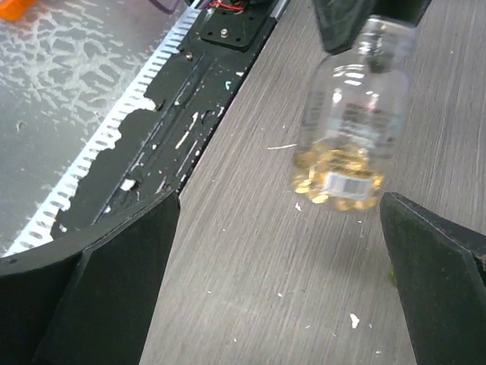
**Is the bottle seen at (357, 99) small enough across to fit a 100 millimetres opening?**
yes

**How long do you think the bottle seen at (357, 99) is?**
9.4 centimetres

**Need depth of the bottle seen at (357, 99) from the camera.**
16.3 centimetres

